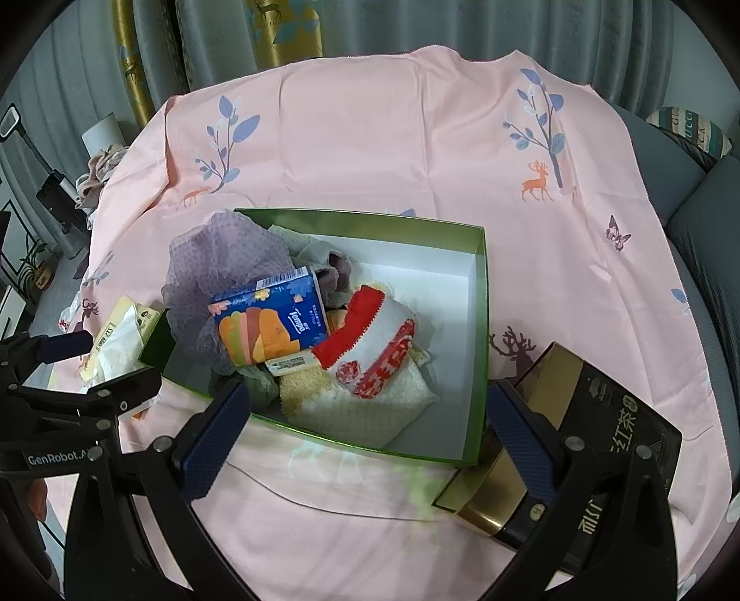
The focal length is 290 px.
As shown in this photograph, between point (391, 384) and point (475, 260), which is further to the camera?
point (475, 260)

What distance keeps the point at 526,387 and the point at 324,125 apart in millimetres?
462

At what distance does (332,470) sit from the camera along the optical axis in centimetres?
19.0

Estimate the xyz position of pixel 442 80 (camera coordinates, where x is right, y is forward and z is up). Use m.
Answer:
(0.118, 0.353, 0.367)

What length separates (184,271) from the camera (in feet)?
0.583

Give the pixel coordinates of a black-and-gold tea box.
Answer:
[615, 416]

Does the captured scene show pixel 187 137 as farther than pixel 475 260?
Yes

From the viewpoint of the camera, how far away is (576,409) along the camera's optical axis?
0.395 ft

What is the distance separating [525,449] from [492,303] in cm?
22.1

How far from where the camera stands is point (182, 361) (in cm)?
22.9

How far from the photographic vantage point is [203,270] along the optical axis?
0.575 ft

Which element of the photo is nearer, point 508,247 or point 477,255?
point 477,255

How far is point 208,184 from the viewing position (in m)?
0.455

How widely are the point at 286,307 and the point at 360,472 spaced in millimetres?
136

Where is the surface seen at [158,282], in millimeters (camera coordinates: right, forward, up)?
(-301, 318, 28)

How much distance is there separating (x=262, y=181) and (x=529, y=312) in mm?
456

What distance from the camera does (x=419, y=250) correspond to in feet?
0.883

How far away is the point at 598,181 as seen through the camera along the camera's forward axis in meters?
0.323
